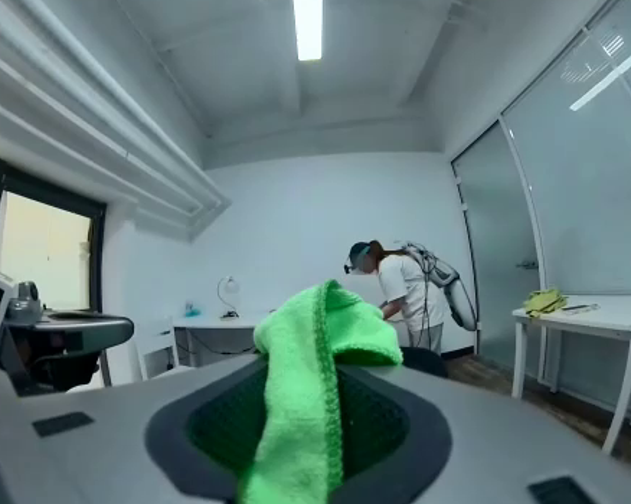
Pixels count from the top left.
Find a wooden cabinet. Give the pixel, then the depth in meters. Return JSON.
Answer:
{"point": null, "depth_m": null}
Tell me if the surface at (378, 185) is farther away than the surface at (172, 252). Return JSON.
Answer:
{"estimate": true}
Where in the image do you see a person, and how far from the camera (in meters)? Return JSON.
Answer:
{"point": [404, 293], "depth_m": 1.35}
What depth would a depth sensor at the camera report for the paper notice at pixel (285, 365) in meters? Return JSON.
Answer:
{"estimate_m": null}
